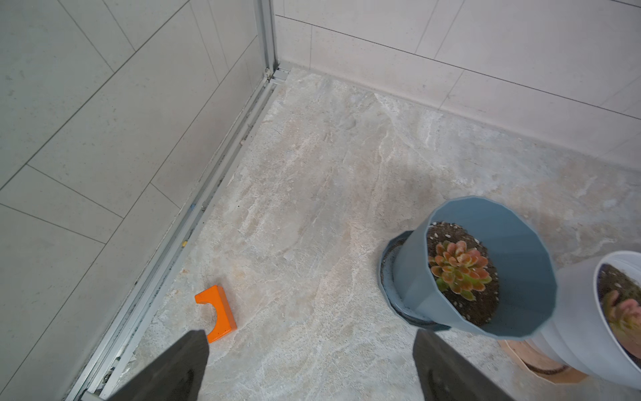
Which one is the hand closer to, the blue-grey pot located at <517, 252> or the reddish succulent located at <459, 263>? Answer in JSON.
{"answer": "reddish succulent"}
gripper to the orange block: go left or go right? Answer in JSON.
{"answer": "left"}
